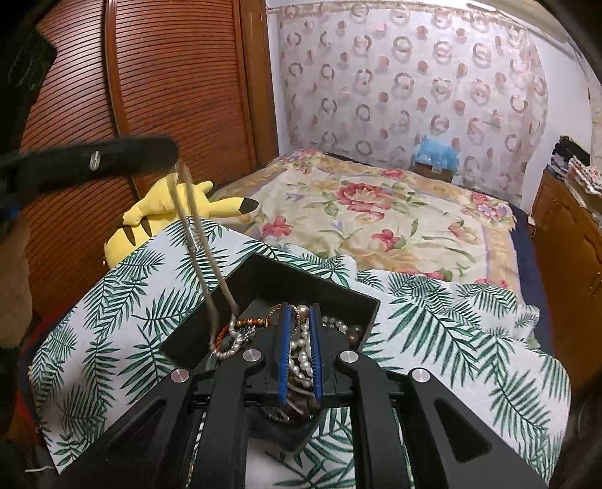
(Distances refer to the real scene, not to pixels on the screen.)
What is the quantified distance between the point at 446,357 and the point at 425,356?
2.3cm

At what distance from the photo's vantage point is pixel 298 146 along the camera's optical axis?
2138mm

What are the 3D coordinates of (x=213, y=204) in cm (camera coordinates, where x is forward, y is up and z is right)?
(70.0, 16.0, -27.8)

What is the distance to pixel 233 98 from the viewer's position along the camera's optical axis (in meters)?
0.976

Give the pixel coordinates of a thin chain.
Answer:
(201, 241)

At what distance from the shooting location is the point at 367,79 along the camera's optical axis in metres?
1.403

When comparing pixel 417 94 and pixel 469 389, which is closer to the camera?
pixel 469 389

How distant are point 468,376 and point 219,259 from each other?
0.324 metres

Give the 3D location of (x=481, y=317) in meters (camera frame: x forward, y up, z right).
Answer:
(0.398, -0.147, 0.420)

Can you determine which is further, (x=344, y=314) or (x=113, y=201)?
(x=113, y=201)

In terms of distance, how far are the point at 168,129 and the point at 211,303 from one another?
36.78 inches

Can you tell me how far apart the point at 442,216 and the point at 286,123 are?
1800mm

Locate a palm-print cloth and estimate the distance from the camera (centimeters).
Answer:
(452, 324), 19.5 centimeters

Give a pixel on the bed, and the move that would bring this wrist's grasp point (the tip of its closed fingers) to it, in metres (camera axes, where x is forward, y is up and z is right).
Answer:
(376, 211), offset (0.761, 0.208, 0.310)

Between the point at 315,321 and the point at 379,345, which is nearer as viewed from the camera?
the point at 315,321

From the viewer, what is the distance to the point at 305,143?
207.5cm

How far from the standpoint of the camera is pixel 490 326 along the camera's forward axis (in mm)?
375

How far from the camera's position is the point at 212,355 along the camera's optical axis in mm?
185

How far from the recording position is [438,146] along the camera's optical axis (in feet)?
4.687

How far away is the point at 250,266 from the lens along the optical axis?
218 mm
